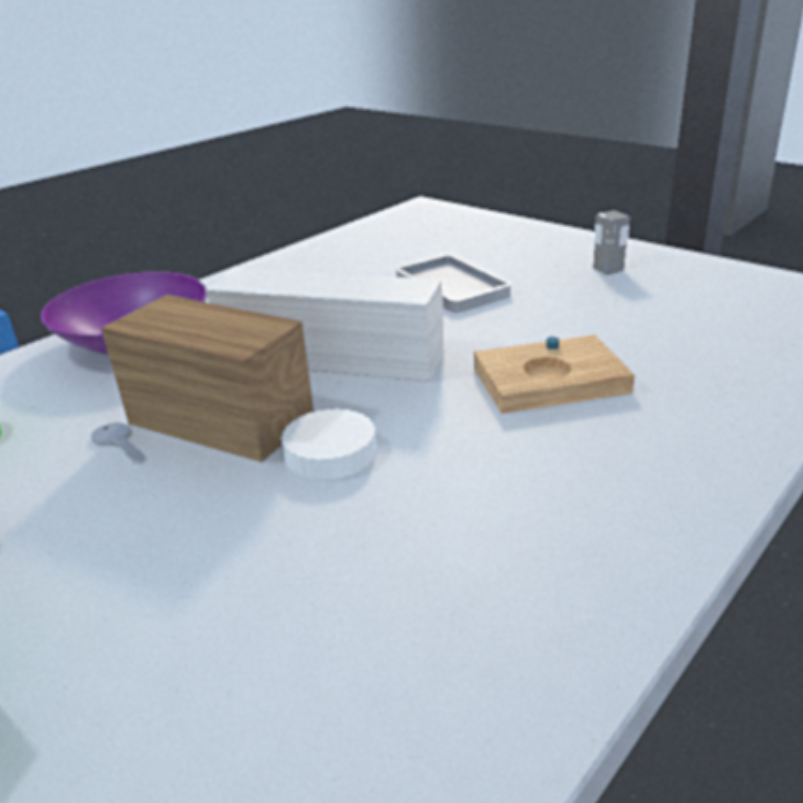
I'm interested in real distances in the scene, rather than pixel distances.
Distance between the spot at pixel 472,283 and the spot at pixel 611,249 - 13 centimeters
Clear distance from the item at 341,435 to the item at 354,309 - 7 centimeters
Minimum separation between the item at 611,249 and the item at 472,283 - 10 centimeters
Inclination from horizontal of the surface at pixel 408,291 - 0°
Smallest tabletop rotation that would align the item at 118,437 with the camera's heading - 48°
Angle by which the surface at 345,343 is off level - 90°
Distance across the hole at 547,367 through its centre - 3 centimeters
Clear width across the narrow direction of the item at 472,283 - 6 centimeters
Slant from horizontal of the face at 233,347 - 1°
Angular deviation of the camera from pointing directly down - 60°
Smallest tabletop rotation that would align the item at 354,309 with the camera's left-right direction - 16°
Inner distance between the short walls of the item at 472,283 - 10 centimeters
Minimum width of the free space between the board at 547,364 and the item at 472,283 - 10 centimeters
